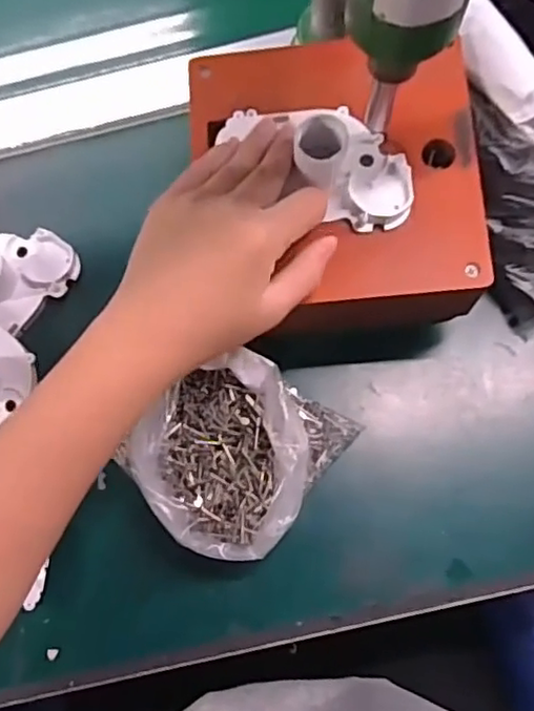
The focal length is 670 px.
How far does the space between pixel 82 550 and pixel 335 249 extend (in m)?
0.225

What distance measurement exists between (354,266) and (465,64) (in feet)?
0.441

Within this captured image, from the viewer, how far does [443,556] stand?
0.383 metres

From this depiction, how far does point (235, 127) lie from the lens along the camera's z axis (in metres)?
0.380

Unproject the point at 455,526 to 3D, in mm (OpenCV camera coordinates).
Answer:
(111, 104, 389)

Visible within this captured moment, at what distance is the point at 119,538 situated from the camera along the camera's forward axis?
1.261ft

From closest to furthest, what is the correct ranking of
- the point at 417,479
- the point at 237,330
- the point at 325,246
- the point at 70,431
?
1. the point at 70,431
2. the point at 237,330
3. the point at 325,246
4. the point at 417,479

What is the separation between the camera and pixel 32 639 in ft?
1.203

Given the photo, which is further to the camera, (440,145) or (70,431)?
(440,145)

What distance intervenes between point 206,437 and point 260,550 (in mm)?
72

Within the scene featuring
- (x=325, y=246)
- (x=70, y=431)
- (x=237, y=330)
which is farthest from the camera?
(x=325, y=246)

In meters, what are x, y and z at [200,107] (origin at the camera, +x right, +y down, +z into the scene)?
(-0.038, -0.133, 0.392)

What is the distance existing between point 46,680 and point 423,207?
340mm

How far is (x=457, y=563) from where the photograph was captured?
382 mm

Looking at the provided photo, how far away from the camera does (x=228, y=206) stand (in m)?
0.318

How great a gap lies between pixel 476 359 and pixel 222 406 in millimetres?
162

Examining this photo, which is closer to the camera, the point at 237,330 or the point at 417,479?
the point at 237,330

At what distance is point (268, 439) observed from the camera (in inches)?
14.71

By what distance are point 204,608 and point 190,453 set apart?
9.5cm

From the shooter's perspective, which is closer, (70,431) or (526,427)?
(70,431)

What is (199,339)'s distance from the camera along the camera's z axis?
12.34 inches

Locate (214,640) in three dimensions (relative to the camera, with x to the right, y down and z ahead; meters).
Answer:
(-0.031, 0.169, 0.370)

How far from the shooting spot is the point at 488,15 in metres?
0.400
